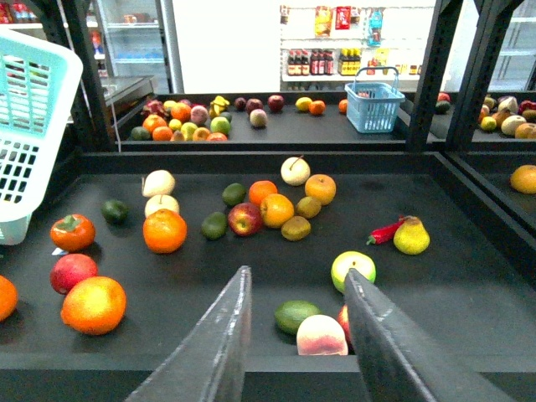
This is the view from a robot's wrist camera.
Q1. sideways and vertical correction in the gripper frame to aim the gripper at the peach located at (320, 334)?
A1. It's 7.0 centimeters to the right and 34.7 centimeters down.

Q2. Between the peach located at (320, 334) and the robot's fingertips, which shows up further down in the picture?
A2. The peach located at (320, 334) is further down in the picture.

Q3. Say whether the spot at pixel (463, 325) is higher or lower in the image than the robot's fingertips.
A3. In the image, the spot at pixel (463, 325) appears lower than the robot's fingertips.

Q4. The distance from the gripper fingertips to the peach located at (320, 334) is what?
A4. 43.8 centimeters away.

